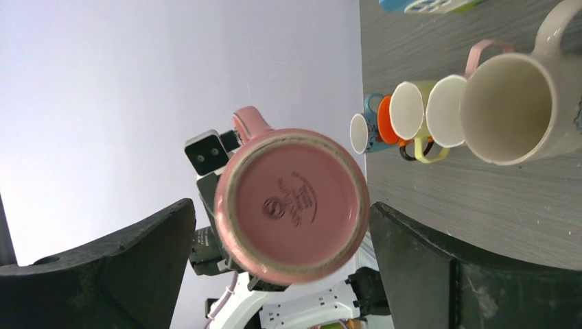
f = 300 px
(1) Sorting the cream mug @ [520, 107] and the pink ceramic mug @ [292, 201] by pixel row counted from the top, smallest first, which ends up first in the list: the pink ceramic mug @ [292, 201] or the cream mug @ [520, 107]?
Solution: the cream mug
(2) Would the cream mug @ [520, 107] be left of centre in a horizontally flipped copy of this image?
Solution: yes
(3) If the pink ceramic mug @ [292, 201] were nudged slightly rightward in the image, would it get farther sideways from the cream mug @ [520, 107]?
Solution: no
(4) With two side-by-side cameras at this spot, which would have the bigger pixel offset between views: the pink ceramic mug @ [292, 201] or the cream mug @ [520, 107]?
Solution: the pink ceramic mug
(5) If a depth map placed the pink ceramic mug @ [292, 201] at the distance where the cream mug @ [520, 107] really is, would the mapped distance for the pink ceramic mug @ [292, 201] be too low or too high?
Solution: too high
